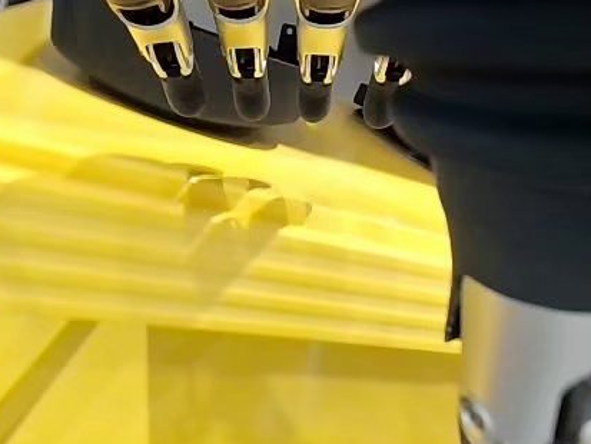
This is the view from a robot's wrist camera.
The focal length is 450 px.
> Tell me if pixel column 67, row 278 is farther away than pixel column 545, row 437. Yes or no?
yes
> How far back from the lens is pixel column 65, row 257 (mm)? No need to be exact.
The camera is 149 mm from pixel column 65, row 257.
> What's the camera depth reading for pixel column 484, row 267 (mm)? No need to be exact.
The camera is 74 mm from pixel column 484, row 267.
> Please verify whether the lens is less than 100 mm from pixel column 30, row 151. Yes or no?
no
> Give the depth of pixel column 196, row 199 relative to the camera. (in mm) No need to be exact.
Depth: 167 mm.
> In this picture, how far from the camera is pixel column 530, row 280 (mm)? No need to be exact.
That's 69 mm.
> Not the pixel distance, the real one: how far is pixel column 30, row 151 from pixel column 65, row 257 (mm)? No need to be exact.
Straight line: 40 mm.
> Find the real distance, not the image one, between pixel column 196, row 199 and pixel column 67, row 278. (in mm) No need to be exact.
53 mm or so.
